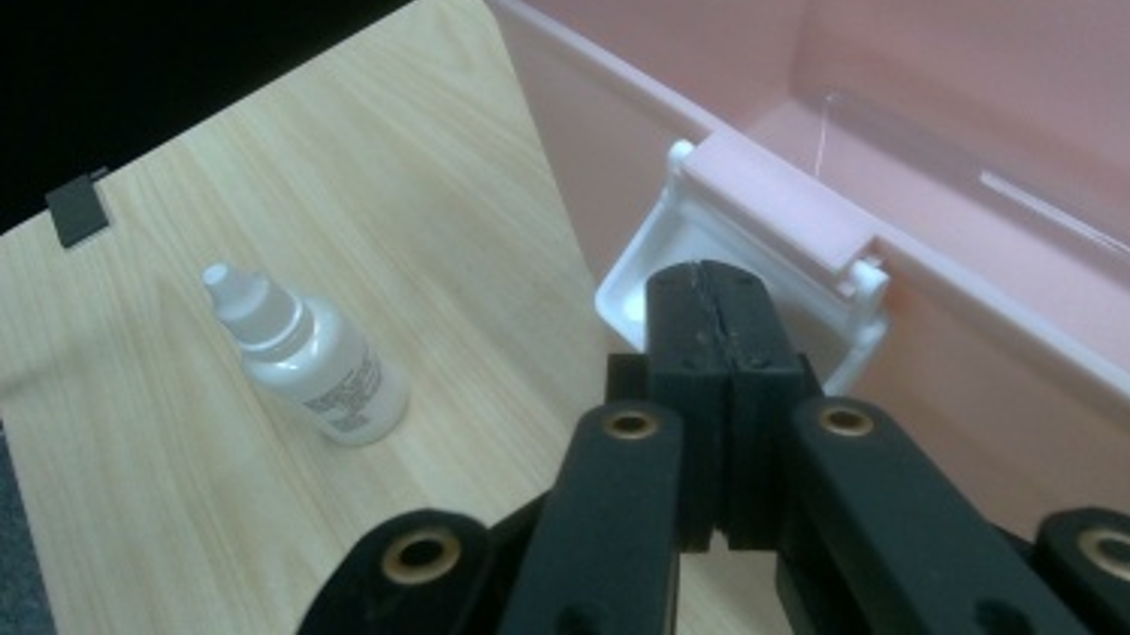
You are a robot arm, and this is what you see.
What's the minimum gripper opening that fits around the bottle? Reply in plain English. To grasp the bottle, the gripper must open about 1.1in.
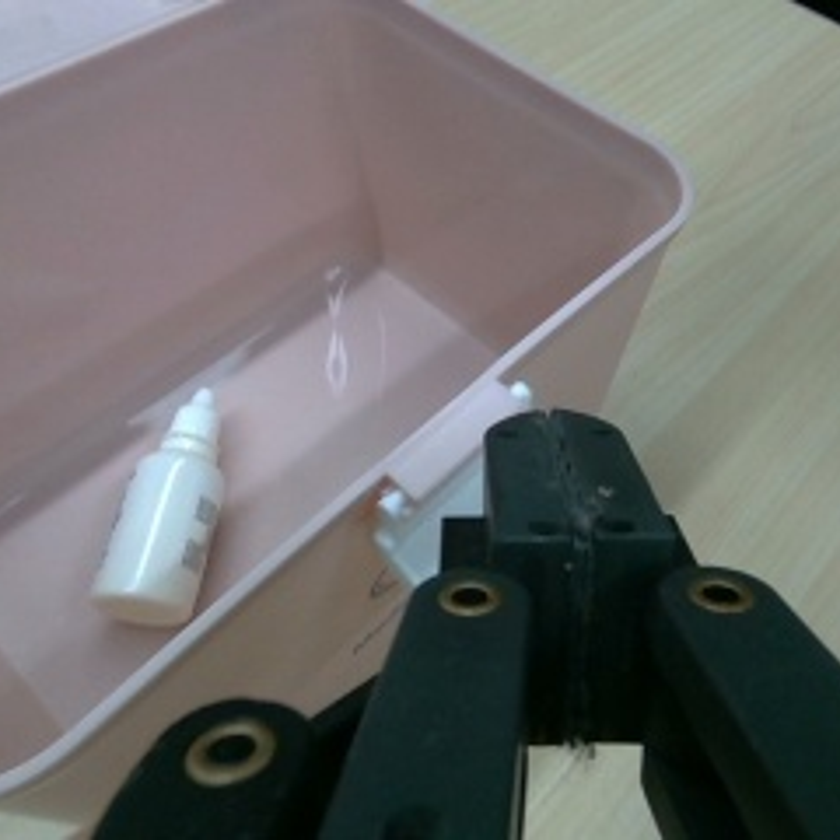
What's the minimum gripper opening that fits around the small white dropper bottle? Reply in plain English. To grasp the small white dropper bottle, the gripper must open about 1.2in.
